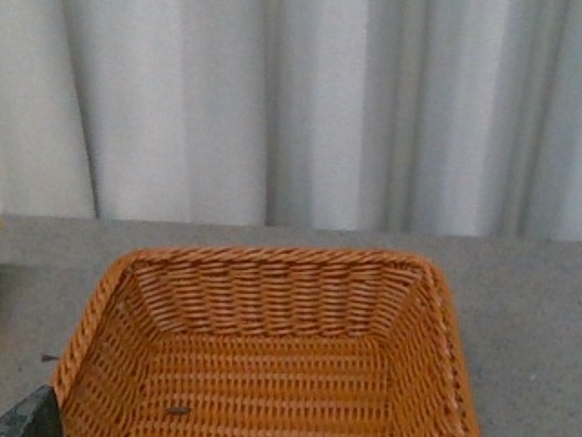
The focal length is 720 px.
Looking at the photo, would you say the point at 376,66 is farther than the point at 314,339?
Yes

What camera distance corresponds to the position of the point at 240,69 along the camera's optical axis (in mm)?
640

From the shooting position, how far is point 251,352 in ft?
1.708

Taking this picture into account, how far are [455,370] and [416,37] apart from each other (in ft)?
1.135

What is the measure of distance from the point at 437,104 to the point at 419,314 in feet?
0.822

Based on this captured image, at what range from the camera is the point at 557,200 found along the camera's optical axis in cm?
70.8

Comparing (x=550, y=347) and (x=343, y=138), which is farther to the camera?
(x=343, y=138)

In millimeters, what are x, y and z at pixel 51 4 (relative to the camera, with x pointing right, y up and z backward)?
(-204, 183, -619)

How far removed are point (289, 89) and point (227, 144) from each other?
76mm

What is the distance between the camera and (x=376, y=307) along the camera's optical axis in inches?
21.14

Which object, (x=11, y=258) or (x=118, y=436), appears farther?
(x=11, y=258)

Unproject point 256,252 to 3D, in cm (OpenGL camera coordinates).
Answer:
(-2.6, -2.6, -53.5)

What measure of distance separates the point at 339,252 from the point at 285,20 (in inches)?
8.98

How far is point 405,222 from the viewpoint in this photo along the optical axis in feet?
2.438

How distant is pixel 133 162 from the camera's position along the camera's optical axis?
69.7cm

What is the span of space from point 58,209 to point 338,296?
13.09 inches

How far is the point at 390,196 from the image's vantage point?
2.383ft

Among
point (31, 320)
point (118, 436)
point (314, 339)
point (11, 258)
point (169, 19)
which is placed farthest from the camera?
point (11, 258)

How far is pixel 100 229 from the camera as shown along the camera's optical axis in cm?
70.5

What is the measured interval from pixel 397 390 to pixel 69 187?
0.395 metres

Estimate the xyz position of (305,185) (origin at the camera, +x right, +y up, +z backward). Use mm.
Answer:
(14, 32, -712)

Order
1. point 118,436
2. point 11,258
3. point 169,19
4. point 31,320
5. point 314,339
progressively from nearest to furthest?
point 118,436
point 314,339
point 31,320
point 169,19
point 11,258

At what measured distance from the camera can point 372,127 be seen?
2.194 ft
